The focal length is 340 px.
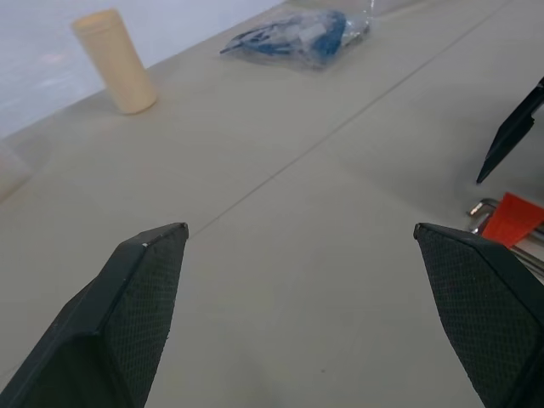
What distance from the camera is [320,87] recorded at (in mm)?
418

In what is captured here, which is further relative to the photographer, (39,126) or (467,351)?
(39,126)

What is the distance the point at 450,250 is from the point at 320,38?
450 millimetres

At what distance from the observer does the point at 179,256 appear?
9.6 centimetres

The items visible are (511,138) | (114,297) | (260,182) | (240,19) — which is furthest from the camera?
(240,19)

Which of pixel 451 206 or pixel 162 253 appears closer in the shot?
pixel 162 253

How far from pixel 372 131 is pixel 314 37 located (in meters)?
0.214

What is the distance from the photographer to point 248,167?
331 mm

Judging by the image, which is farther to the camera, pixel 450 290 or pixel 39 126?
pixel 39 126

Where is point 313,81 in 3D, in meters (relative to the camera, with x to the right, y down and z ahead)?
(0.053, -0.163, 0.435)

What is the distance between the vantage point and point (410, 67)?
0.413 m

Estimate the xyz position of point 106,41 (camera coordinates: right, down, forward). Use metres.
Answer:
(-0.216, -0.216, 0.431)

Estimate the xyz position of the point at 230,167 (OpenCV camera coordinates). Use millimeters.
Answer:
(-41, -38, 335)

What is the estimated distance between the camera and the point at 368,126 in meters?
0.341

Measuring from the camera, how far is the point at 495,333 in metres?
0.066

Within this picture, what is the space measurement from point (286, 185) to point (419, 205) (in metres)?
0.111

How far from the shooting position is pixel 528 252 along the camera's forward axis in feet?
0.673

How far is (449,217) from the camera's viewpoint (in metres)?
0.235

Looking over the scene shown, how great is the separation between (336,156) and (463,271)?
24.7 centimetres

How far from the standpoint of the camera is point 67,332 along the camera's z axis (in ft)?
0.182

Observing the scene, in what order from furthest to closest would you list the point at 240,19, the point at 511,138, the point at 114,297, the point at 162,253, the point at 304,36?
the point at 240,19 > the point at 304,36 > the point at 511,138 > the point at 162,253 > the point at 114,297

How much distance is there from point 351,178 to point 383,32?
337 millimetres
